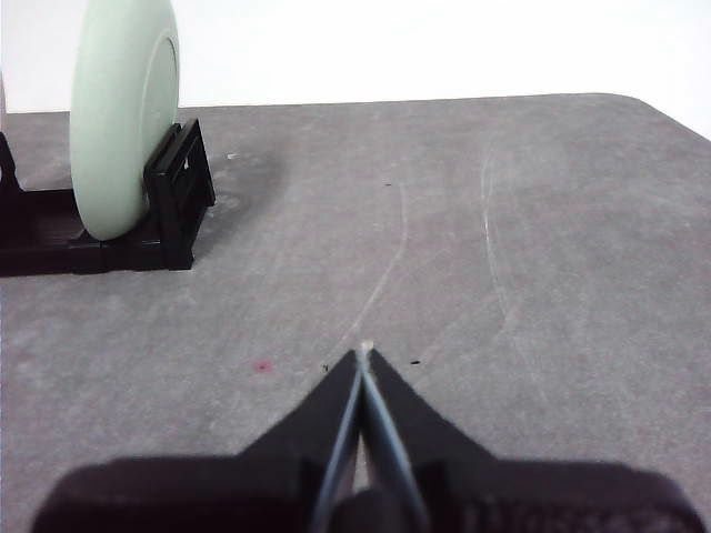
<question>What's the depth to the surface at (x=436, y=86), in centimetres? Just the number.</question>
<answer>73.6</answer>
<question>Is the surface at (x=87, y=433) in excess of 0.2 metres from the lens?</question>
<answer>Yes.</answer>
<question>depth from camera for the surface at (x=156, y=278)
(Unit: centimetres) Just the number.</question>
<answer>37.4</answer>
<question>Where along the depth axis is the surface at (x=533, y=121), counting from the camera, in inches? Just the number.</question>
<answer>25.5</answer>
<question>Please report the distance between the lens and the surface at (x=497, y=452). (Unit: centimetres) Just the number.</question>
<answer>24.5</answer>
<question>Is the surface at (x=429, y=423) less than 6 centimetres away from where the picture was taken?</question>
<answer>No.</answer>
